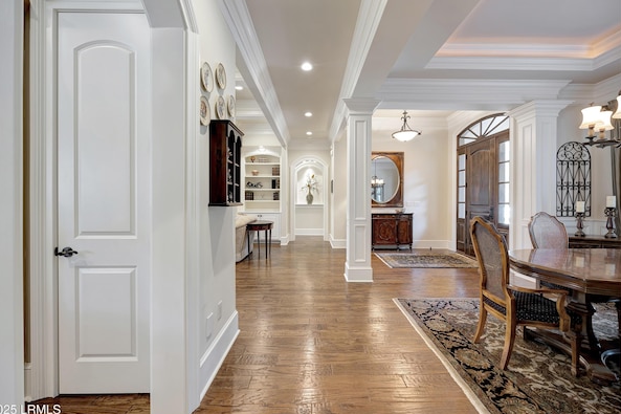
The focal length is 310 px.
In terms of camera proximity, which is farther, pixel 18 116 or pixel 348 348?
pixel 348 348

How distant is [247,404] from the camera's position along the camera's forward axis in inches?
70.2

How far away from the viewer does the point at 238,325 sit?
9.18 ft

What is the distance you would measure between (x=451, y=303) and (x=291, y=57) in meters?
3.45

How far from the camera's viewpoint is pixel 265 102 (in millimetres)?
4502

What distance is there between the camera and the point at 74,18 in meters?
1.81

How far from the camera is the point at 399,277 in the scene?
15.3ft

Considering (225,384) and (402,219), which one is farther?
(402,219)

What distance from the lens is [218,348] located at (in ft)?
7.08

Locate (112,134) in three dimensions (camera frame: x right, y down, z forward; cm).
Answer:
(-117, -43, 183)

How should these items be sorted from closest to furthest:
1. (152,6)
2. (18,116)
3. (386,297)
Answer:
(18,116), (152,6), (386,297)

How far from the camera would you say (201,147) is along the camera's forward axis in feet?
6.11

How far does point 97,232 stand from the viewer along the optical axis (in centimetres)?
183

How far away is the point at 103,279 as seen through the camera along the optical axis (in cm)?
184

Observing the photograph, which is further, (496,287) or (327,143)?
(327,143)

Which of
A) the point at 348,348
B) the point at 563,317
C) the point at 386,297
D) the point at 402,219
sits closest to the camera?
the point at 563,317

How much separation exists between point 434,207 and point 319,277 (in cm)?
428

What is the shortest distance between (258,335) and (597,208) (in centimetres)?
485

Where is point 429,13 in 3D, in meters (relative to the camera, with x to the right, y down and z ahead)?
(1.03, -1.67, 2.63)

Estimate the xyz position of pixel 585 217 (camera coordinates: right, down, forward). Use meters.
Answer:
(3.92, 0.15, 4.32)

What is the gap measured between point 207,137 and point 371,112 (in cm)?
296

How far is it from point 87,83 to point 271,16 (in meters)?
1.81

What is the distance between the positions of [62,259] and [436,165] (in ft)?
24.4
